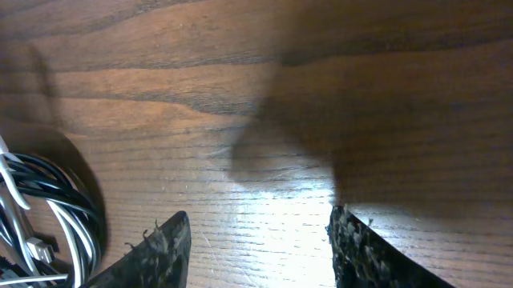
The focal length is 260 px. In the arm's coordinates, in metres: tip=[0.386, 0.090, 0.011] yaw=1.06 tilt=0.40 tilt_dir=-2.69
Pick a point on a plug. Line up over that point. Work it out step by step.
Plug: at (42, 250)
Where the gripper would land: (270, 212)
Error right in the image ≈ -0.163 m
Error up in the image ≈ -0.056 m
Image right, in the arm's axes = (cos(yaw), sin(yaw)) = (cos(1.06), sin(1.06)) = (0.489, 0.872)
Image up, in the arm's axes = (-sin(yaw), cos(yaw)) = (-0.872, 0.489)
Move = error right × image right + error up × image up = -0.163 × (0.489, 0.872) + (-0.056) × (-0.872, 0.489) = (-0.031, -0.170) m
Goal = tip + move = (0.386, 0.090) + (-0.031, -0.170) = (0.355, -0.080) m
Distance to move = √((-0.031)² + (-0.170)²) = 0.173 m
Lined up already (within 0.02 m)? 0.173 ≥ 0.02, so no
